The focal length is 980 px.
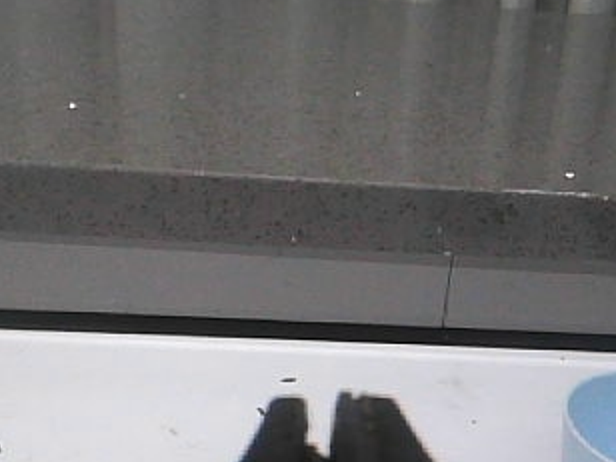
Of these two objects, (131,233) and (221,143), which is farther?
(221,143)

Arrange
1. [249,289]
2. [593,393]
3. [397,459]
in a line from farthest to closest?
[249,289] → [593,393] → [397,459]

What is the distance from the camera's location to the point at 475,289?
551 millimetres

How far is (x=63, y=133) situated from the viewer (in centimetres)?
56.1

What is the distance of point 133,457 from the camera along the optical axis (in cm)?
44.0

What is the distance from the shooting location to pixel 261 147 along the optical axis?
56.3cm

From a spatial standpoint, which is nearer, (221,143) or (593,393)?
(593,393)

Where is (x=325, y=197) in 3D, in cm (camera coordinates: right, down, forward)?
(0.9, -1.8, 51.9)

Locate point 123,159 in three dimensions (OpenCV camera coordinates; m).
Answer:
(-0.098, -0.038, 0.527)

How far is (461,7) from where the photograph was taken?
1107 mm

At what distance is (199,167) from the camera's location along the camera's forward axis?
1.710 ft

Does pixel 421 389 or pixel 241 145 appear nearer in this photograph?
pixel 421 389

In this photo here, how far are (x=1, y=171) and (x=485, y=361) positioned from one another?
10.94 inches

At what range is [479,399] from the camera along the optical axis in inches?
19.85

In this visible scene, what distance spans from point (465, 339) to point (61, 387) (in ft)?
0.75

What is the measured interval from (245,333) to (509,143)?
20.2cm

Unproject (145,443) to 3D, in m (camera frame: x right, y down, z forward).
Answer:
(-0.074, 0.097, 0.451)

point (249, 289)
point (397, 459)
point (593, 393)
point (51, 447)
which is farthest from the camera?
point (249, 289)

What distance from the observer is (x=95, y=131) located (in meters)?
0.57

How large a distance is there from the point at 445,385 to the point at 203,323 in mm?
142

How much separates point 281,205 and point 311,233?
2.3cm

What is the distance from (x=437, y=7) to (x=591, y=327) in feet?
2.00

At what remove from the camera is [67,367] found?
509 mm
